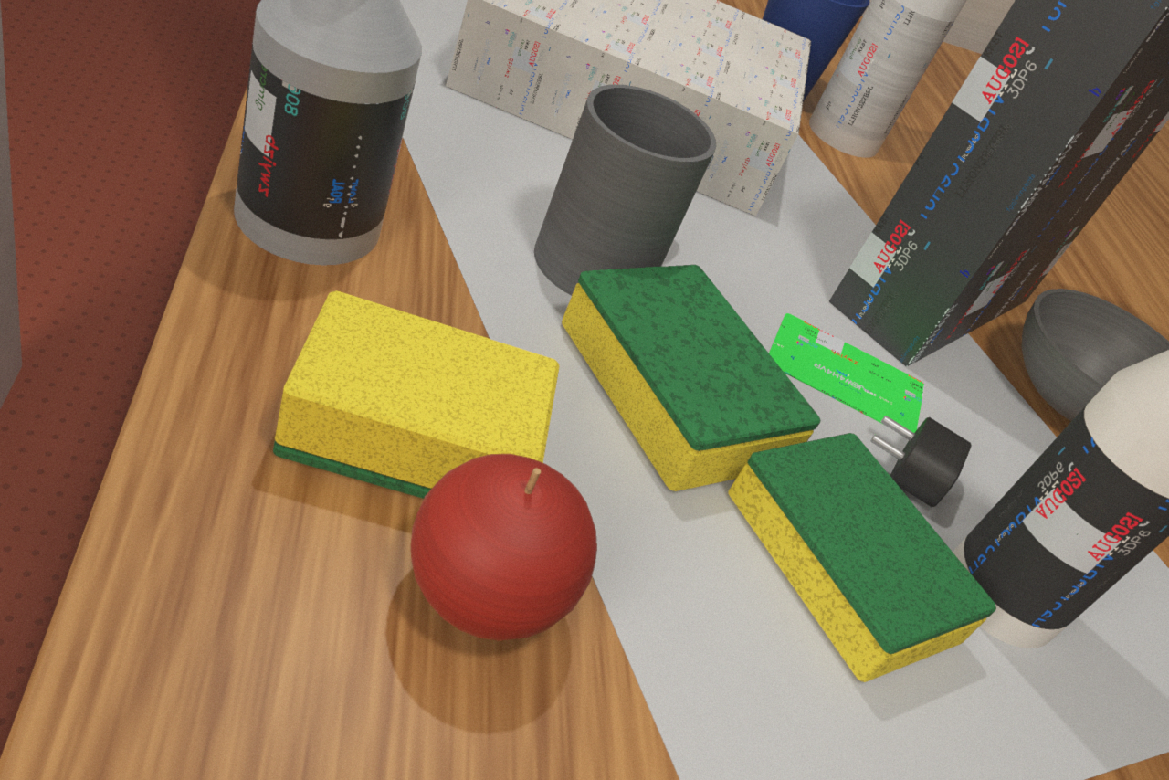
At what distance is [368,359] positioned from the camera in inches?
15.11

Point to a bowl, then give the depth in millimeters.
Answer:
(1085, 342), 624 millimeters

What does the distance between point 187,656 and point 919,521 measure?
0.29 metres

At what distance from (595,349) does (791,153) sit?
325mm

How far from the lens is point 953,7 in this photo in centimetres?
68.5

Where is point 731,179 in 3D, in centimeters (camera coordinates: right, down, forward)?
(9.1, -13.0, 62.7)

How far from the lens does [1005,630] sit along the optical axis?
1.424ft

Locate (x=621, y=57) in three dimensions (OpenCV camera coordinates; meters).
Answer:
(0.022, -0.195, 0.596)

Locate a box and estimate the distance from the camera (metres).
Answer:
(653, 52), 0.616 metres

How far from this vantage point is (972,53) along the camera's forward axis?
103.6 centimetres

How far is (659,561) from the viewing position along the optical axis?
1.338 feet

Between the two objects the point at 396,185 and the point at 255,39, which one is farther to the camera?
the point at 396,185

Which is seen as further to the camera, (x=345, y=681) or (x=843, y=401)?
(x=843, y=401)

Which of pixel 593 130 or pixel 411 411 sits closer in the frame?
pixel 411 411

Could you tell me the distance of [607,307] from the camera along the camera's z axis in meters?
0.46

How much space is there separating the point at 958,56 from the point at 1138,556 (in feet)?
2.46

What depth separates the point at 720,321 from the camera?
0.48 meters

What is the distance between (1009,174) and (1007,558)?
19.4cm

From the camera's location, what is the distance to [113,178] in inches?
61.92
